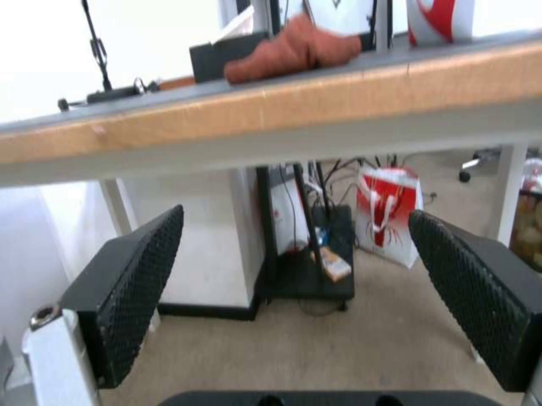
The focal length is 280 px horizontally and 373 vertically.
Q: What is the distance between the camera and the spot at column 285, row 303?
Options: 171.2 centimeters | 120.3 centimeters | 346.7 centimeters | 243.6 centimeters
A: 120.3 centimeters
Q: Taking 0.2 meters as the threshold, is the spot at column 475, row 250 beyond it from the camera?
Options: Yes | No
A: No
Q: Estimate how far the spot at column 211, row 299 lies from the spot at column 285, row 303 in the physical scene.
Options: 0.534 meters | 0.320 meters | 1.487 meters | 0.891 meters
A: 0.320 meters
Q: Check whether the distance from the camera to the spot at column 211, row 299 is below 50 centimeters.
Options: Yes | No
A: No
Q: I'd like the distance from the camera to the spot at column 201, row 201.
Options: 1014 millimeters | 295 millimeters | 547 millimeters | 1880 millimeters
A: 1014 millimeters
